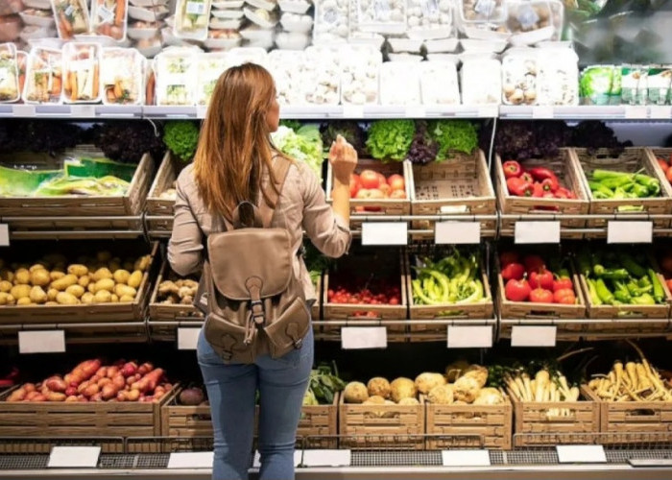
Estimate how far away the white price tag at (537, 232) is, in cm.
351.2
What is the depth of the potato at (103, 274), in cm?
376.2
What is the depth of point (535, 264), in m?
3.88
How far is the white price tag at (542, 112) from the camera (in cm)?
353.9
